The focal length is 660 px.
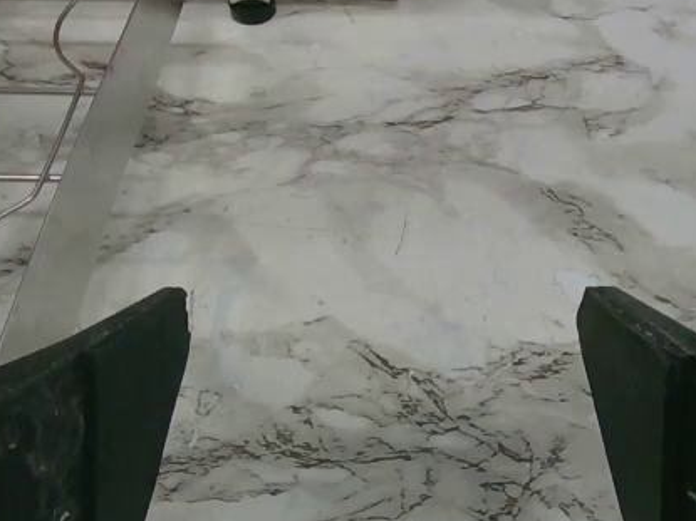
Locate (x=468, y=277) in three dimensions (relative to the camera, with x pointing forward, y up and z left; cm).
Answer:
(24.6, -0.6, -4.6)

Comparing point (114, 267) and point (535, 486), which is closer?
point (535, 486)

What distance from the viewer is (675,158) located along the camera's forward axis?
273 millimetres

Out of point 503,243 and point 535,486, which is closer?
point 535,486

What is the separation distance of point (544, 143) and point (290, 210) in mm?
114

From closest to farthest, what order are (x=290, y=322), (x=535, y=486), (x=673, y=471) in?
(x=673, y=471)
(x=535, y=486)
(x=290, y=322)

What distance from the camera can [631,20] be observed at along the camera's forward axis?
1.065ft

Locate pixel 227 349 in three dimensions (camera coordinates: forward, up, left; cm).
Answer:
(23.6, -3.0, 4.1)

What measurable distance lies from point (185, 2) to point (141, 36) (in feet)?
0.416

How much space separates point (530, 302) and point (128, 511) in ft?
0.522

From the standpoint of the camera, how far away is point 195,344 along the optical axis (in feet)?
0.779

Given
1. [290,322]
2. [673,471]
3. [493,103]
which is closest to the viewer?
[673,471]

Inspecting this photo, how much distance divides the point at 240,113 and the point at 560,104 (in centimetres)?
14.6

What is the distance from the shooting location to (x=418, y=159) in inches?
10.97

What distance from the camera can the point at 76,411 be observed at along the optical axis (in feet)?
0.342

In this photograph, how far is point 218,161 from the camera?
0.928 ft

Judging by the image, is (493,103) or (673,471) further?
(493,103)

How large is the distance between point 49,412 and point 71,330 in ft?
0.343

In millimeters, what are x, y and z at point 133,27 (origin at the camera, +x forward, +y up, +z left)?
(225, 79, 72)

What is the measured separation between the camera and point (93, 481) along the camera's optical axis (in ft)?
0.360

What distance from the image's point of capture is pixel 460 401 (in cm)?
22.0

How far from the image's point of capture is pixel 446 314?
0.782 ft

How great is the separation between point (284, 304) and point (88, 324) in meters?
0.069
